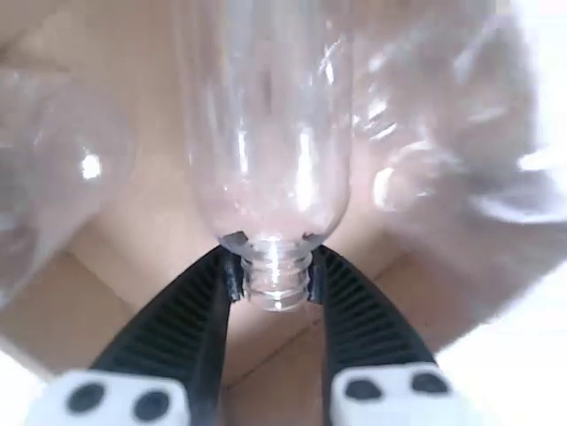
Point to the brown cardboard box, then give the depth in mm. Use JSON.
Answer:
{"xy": [125, 257], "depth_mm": 150}

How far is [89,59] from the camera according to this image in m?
0.129

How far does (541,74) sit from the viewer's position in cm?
14.8

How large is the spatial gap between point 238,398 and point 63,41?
14.4 centimetres

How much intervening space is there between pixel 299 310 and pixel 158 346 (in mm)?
85

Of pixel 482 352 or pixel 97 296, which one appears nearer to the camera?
pixel 97 296

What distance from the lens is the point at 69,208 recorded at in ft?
0.464

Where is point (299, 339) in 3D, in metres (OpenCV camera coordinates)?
(0.003, 0.053, 0.168)

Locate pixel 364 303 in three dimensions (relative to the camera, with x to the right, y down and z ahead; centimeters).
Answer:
(1.8, 2.3, 10.4)

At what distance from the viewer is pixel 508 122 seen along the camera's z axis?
15.2 centimetres

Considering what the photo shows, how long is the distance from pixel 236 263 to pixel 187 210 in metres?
0.037

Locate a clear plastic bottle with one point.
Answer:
(267, 133)

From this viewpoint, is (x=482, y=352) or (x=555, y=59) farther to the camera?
(x=482, y=352)

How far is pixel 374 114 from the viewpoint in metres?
0.143

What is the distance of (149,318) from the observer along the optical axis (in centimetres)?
9.5

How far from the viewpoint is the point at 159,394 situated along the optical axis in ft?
0.242

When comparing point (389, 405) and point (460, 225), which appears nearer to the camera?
point (389, 405)

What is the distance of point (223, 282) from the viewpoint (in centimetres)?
11.5

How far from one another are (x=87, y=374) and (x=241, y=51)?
0.084 meters
